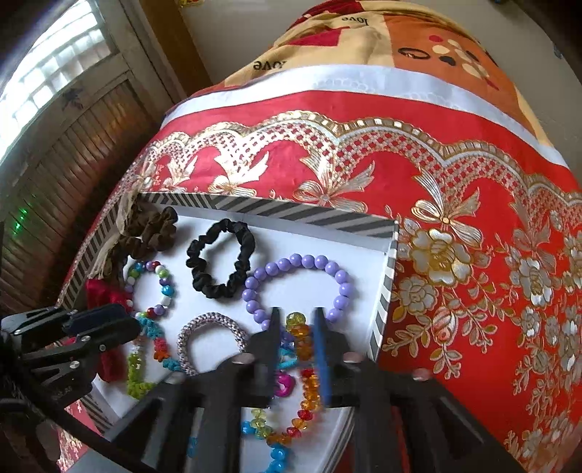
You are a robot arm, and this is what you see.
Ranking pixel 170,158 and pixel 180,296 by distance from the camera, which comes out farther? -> pixel 170,158
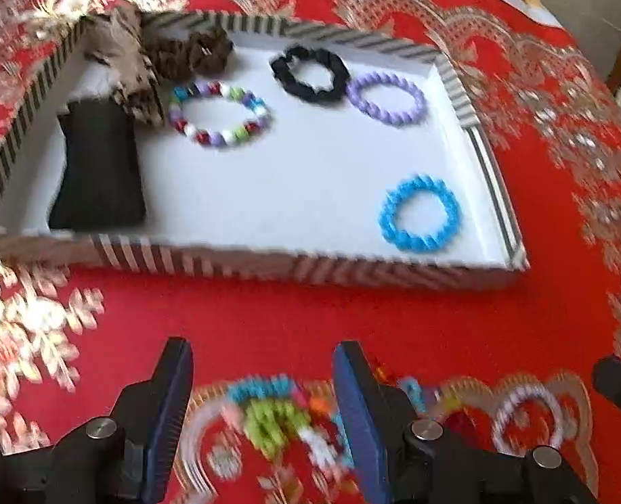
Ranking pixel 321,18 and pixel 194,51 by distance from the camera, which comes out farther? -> pixel 321,18
